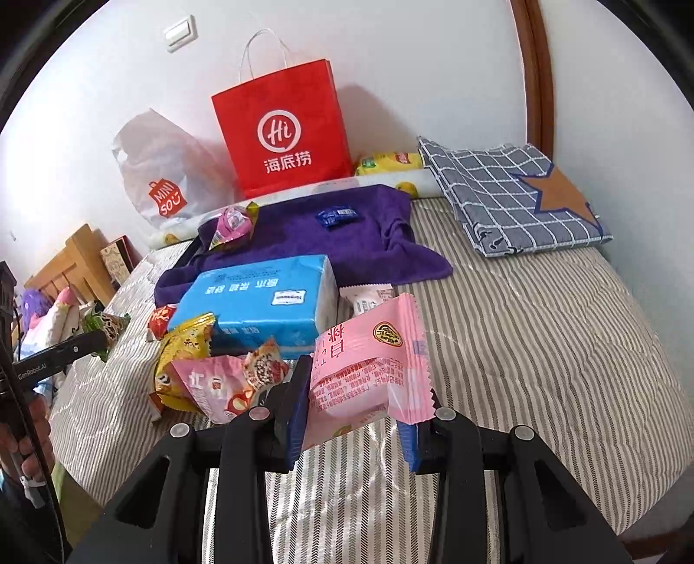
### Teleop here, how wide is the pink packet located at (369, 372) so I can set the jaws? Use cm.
4.2 centimetres

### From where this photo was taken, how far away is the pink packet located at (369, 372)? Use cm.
8.4 centimetres

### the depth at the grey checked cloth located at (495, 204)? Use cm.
32.8 centimetres

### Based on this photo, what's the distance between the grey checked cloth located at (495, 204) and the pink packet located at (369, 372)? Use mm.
350 millimetres

